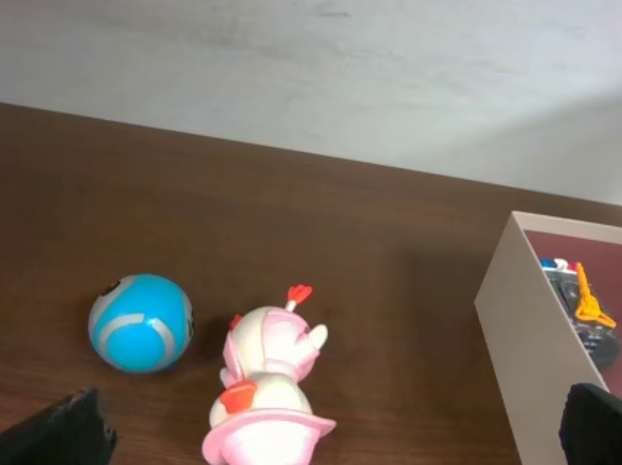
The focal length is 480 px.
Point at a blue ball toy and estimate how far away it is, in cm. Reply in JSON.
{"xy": [142, 310], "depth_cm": 26.6}
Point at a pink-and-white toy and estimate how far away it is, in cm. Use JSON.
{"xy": [267, 432], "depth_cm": 22.7}
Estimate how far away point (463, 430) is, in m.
0.300
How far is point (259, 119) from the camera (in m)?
0.606
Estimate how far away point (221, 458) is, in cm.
23.5
